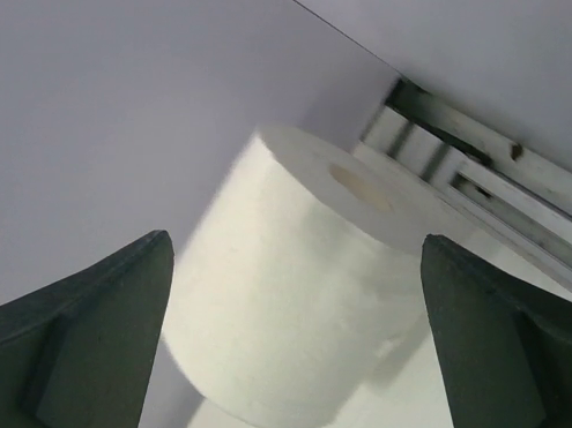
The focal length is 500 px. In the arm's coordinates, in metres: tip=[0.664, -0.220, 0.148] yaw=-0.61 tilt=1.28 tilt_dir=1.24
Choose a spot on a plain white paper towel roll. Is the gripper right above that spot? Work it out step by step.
Plain white paper towel roll: at (294, 306)
Going straight down, the gripper lands at: (385, 260)
Offset right in the image ~ -0.034 m
Offset up in the image ~ -0.015 m
Image right, in the arm's axes = (cos(yaw), sin(yaw)) = (cos(-0.61), sin(-0.61)) = (0.820, -0.573)
Image up, in the arm's axes = (-sin(yaw), cos(yaw)) = (0.573, 0.820)
Move = offset right * image right + offset up * image up = -0.034 * (0.820, -0.573) + (-0.015) * (0.573, 0.820) = (-0.036, 0.007) m
New position = tip + move = (0.664, -0.220) + (-0.036, 0.007) = (0.628, -0.213) m
Length of the move = sqrt((-0.036)**2 + 0.007**2) = 0.037 m
Lined up (within 0.02 m)? 0.037 >= 0.02, so no
